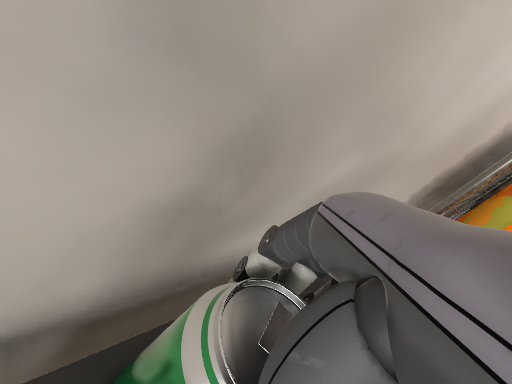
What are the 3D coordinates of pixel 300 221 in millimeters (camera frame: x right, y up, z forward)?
(18, -12, 141)

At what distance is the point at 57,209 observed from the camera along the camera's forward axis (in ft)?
0.426

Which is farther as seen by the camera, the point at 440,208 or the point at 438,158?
the point at 440,208

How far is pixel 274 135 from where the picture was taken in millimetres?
172

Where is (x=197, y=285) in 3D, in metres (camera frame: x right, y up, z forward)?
(-0.056, -0.089, 0.335)

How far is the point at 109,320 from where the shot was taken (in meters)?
0.277

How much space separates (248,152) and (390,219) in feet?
0.318

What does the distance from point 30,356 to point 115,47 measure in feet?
0.828

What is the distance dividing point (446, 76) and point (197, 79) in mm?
189

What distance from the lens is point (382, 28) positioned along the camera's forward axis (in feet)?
0.477

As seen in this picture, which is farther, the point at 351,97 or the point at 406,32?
the point at 351,97

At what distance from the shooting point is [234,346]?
4.92 inches

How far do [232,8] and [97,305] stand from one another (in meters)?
0.212

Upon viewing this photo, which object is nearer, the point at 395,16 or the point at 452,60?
the point at 395,16

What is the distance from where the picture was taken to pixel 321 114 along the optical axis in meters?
0.180

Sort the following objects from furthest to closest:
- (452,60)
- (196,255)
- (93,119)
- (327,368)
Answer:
(196,255), (452,60), (93,119), (327,368)

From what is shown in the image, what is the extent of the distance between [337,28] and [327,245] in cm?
8.1

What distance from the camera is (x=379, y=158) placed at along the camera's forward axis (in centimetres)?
30.8

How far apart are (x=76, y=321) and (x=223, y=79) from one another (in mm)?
206

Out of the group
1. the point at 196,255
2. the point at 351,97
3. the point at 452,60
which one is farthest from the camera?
the point at 196,255

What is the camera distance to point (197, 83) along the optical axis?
0.377 ft

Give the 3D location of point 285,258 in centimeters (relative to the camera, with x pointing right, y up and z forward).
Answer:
(1.3, -3.0, 15.6)

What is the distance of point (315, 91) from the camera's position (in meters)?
0.158
